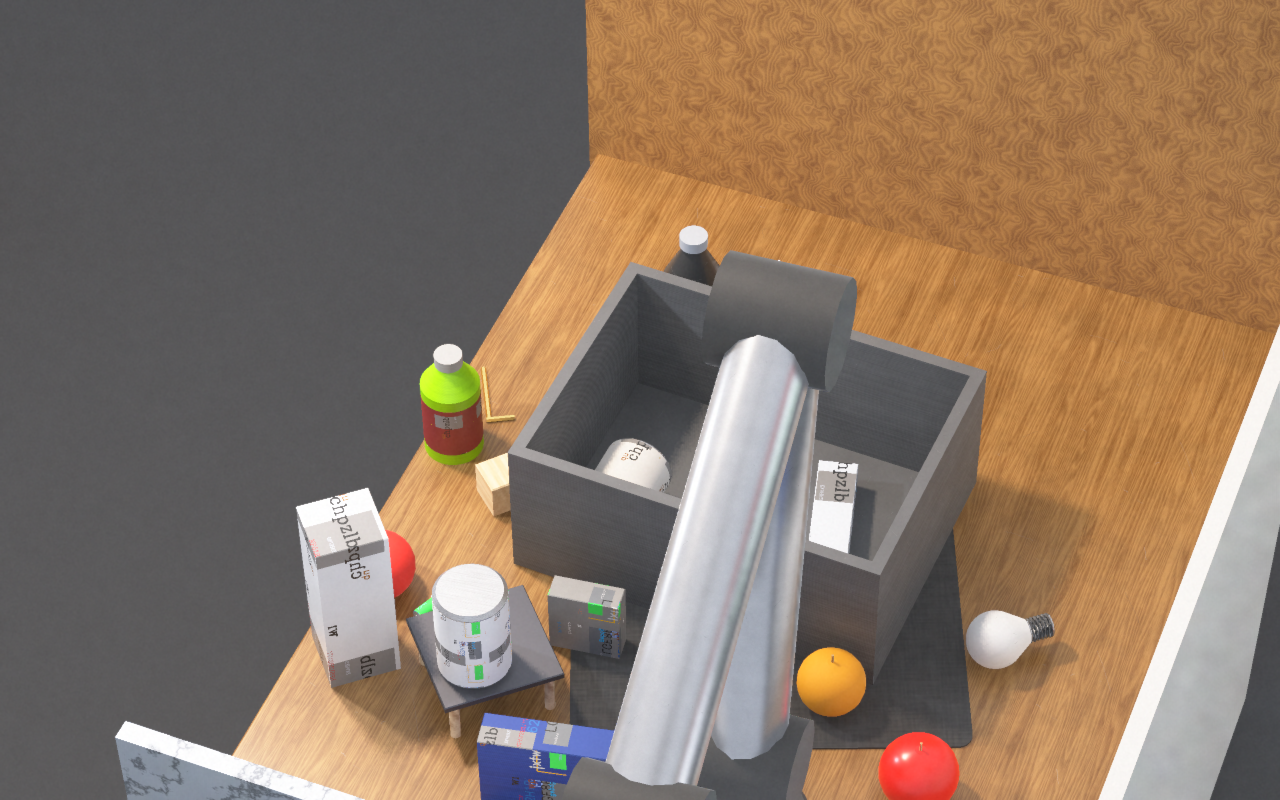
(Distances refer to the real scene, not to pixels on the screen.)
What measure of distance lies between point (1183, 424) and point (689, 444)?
0.534 m

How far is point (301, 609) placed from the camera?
427.2 cm

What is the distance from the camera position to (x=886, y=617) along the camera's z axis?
3.310 meters

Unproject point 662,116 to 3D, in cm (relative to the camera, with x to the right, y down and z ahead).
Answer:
(2.6, -32.5, 381.6)

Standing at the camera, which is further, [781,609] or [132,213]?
[132,213]

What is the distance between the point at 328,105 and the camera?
4.942 m

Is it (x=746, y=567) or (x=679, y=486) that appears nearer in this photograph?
(x=746, y=567)

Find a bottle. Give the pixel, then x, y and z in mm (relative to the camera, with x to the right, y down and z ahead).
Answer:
[451,408], at (-198, 9, 3497)

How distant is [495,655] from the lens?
3.244m

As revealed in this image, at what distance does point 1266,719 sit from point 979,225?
2.670 feet

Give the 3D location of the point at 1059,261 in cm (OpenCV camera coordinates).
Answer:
(47.0, -15.5, 373.4)

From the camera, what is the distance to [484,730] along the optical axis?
125.79 inches

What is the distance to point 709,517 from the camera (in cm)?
271.1

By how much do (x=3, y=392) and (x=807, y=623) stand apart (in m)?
1.616

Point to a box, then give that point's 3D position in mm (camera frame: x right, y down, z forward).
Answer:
(349, 587), at (-284, 183, 3254)

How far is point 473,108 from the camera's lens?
4.935 m

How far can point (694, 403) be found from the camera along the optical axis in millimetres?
3612

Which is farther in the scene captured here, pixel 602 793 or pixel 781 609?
pixel 781 609

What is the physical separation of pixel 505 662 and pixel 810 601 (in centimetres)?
30.7
